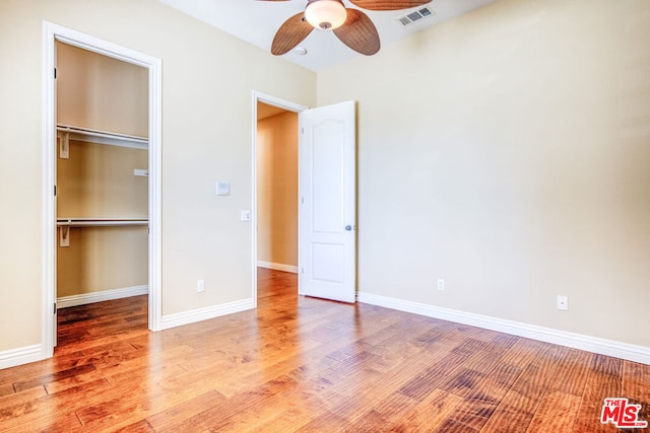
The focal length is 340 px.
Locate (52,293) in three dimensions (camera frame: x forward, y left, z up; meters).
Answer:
(2.53, 2.03, -0.58)

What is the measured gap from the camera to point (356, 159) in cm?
417

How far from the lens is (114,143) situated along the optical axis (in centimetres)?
418

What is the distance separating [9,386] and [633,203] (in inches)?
172

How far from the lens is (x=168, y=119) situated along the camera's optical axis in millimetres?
3162

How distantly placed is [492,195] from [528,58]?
3.96ft

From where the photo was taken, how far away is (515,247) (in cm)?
300

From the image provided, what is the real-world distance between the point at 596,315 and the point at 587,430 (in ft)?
4.20

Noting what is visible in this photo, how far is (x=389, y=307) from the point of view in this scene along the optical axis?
3.84 metres

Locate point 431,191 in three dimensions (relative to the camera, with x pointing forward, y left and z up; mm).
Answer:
(3529, -1103, 264)

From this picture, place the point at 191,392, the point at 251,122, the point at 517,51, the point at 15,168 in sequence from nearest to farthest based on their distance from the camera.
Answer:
the point at 191,392 < the point at 15,168 < the point at 517,51 < the point at 251,122

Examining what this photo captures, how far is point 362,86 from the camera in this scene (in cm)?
413

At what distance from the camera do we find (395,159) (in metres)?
3.81

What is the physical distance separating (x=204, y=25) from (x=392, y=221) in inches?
111

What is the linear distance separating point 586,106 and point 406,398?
2579 millimetres

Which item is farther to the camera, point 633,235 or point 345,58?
point 345,58

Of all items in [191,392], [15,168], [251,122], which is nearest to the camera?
[191,392]

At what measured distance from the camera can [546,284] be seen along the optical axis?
9.37 ft

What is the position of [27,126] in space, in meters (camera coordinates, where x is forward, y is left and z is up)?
(2.42, 2.12, 0.65)

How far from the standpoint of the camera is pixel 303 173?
443 centimetres

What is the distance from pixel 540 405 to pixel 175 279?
9.80ft

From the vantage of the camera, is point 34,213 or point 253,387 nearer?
point 253,387

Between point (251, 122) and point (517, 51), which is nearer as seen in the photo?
point (517, 51)
